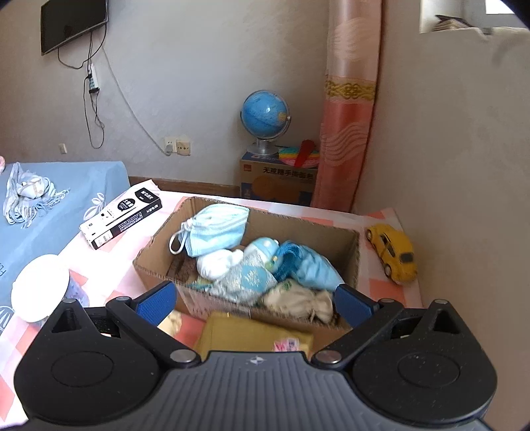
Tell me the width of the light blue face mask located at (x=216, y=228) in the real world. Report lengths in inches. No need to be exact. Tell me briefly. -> Looks like 2 inches.
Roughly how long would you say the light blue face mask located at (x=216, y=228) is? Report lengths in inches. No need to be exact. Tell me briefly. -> Probably 4 inches.
